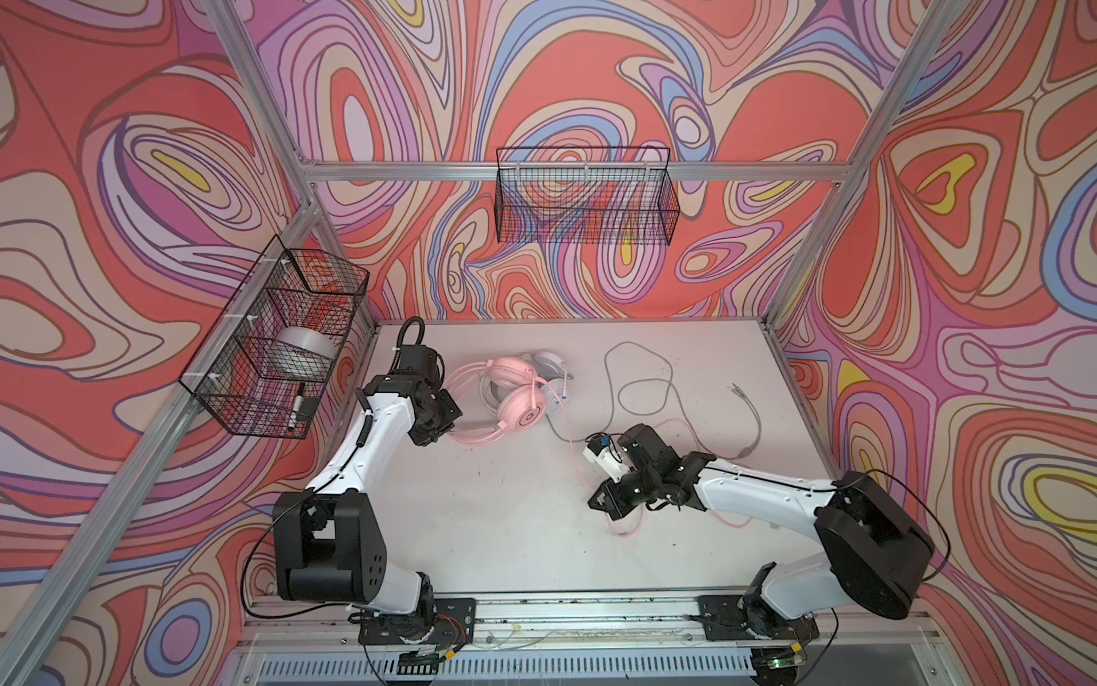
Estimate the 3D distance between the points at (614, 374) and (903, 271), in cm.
63.4
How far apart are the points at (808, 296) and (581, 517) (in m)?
0.838
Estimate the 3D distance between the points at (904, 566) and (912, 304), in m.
0.565
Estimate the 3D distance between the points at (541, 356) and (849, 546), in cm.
74.5
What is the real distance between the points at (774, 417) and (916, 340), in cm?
34.3
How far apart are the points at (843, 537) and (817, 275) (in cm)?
86.0
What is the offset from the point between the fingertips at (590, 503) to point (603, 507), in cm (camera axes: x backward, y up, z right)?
3.3, 0.5, 2.2
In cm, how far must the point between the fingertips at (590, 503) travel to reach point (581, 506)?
5.3
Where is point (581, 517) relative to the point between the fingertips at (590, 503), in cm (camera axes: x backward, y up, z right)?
-3.4, -3.9, -1.6
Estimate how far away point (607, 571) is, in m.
0.785
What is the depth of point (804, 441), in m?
0.997
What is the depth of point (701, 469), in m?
0.628
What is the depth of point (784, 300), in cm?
122.3
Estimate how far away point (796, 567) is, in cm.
59.5
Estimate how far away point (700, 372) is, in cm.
112.8
